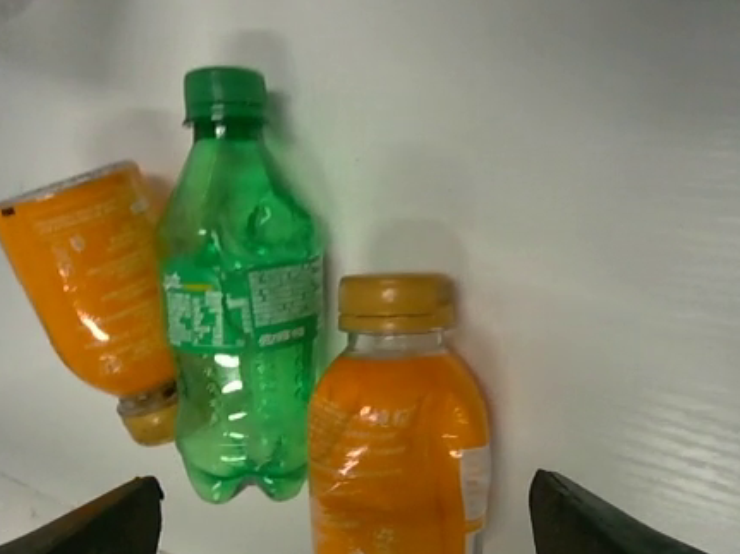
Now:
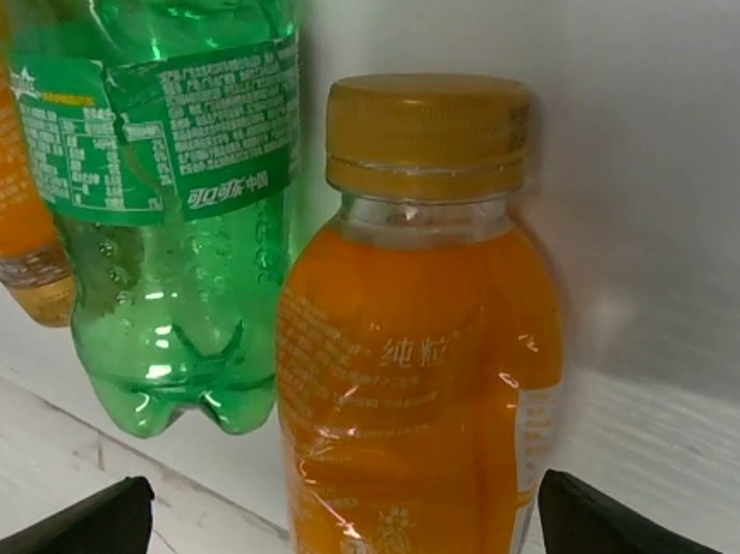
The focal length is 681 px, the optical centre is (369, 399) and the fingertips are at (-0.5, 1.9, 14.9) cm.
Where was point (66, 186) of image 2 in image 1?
[189, 334]
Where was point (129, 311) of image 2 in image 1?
[216, 416]
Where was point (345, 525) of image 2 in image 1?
[351, 542]
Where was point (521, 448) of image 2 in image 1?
[464, 489]
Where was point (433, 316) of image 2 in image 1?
[401, 396]
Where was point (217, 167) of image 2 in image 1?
[276, 323]
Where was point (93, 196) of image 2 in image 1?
[205, 339]
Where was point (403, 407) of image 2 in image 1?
[385, 454]
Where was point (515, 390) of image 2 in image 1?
[457, 447]
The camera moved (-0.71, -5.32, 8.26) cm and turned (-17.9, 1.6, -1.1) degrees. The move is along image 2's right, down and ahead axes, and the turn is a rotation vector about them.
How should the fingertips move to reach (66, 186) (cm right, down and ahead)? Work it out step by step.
Match in image 1: (189, 334)
Lens distortion: small
Without the rotation = (189, 334) rotated by (17.9, -1.6, 1.1) degrees = (156, 99)
Shift in x = 156 - 66 = 90 px
Pixels from centre = 156 - 369 = -213 px
Depth = (focal length * move right - pixels from centre * move ahead) / shift = (681 * (-0.71) - (-213) * 8.26) / 90 = (-483.51 - (-1759.38)) / 90 = 1275.87 / 90 = 14.2 cm
Right of the camera = (x - centre x) * depth / focal length = (66 - 369) * 14.2 / 681 = -6.3 cm
Down from the camera = (y - centre y) * depth / focal length = (186 - 399) * 14.2 / 681 = -4.4 cm
Offset = (right, down, depth) - fingertips = (-6.3, -4.4, 14.2) - (-0.5, 1.9, 14.9) = (-5.8, -6.3, -0.7) cm
Is that point where the fingertips would close? no
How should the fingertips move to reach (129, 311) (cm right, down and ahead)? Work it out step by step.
Match in image 1: (216, 416)
Lens distortion: small
Without the rotation = (216, 416) rotated by (17.9, -1.6, 1.1) degrees = (190, 194)
Shift in y = 194 - 311 = -117 px
Pixels from centre = 194 - 399 = -205 px
Depth = (focal length * move down - pixels from centre * move ahead) / shift = (681 * (-5.32) - (-205) * 8.26) / (-117) = (-3622.92 - (-1693.3)) / (-117) = -1929.62 / (-117) = 16.5 cm
Right of the camera = (x - centre x) * depth / focal length = (129 - 369) * 16.5 / 681 = -5.8 cm
Down from the camera = (y - centre y) * depth / focal length = (311 - 399) * 16.5 / 681 = -2.1 cm
Offset = (right, down, depth) - fingertips = (-5.8, -2.1, 16.5) - (-0.5, 1.9, 14.9) = (-5.3, -4.0, 1.6) cm
Is that point where the fingertips would close? no
